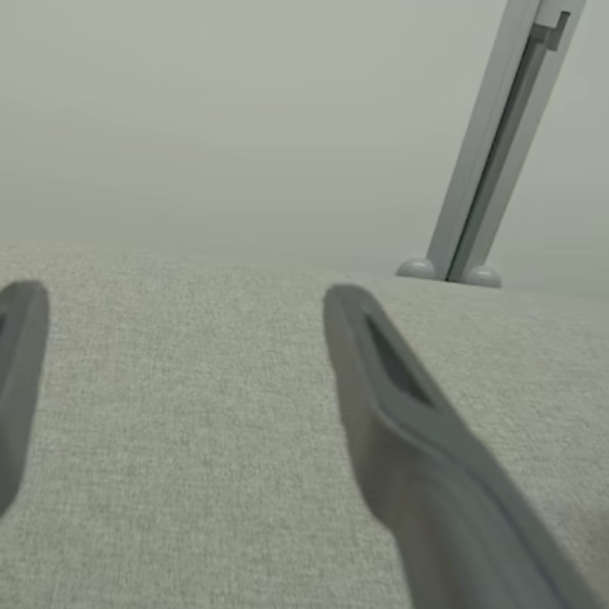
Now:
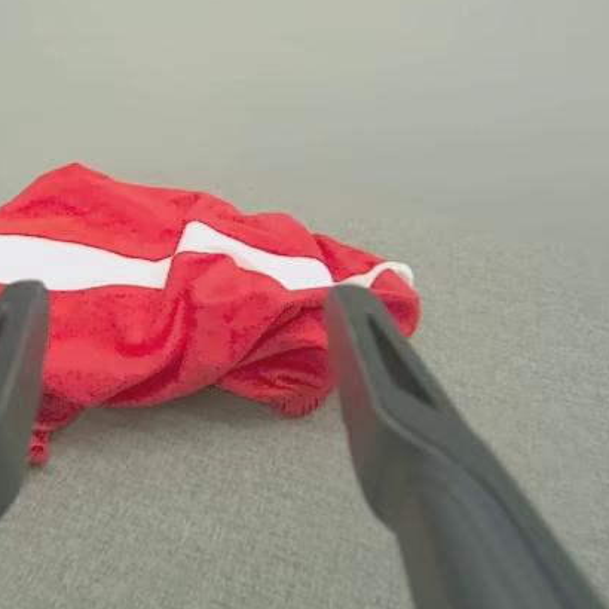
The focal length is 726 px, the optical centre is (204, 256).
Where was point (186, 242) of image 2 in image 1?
out of view
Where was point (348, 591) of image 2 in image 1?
out of view
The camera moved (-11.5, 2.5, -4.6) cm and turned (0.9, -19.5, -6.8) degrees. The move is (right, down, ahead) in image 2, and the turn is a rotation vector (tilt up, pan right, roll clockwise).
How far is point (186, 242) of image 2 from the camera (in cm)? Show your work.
In image 1: out of view, so can't triangulate
Depth ≈ 31.6 cm
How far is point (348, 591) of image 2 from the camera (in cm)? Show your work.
In image 1: out of view, so can't triangulate
Depth ≈ 22.6 cm
